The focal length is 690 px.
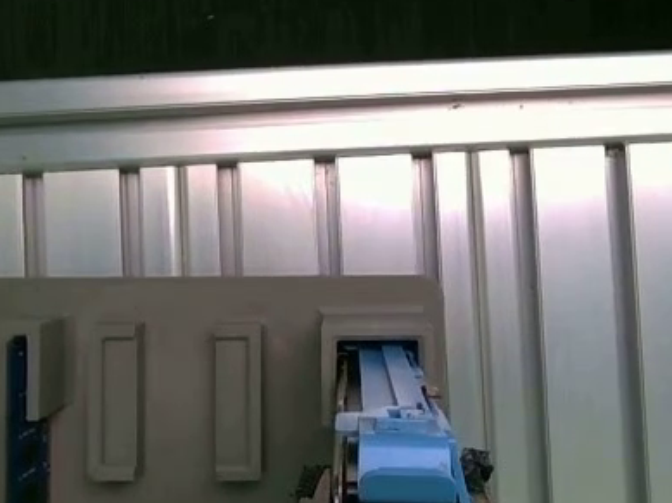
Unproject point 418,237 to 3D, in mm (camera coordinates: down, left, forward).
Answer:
(-6, -34, 278)

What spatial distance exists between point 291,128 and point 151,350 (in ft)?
0.338

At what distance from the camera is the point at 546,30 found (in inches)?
41.65

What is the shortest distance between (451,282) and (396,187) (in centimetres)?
4.5

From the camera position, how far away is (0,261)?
27.8cm

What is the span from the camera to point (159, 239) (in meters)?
0.278

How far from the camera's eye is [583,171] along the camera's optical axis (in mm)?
276

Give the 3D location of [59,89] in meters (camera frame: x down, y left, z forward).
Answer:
(-0.066, 0.112, 0.276)

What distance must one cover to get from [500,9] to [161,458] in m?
0.972

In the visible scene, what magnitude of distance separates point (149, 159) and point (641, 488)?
0.241 m

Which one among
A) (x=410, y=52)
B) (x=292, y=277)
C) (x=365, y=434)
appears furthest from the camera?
(x=410, y=52)

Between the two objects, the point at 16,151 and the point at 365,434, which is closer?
the point at 365,434

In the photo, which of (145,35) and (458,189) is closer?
(458,189)

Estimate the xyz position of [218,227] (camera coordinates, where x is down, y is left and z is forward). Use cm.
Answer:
(-1.0, 4.7, 27.8)

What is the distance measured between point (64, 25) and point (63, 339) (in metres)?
0.953

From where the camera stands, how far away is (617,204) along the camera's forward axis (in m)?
0.277

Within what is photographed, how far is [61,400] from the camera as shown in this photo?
0.268m

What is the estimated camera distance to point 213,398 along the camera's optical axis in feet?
0.882

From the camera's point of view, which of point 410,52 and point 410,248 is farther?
point 410,52

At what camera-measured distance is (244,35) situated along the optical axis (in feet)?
3.501

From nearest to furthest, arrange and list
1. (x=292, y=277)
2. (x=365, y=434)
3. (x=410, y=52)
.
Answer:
(x=365, y=434) → (x=292, y=277) → (x=410, y=52)

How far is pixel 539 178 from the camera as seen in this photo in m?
0.276

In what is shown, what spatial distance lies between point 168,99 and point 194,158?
2.6cm
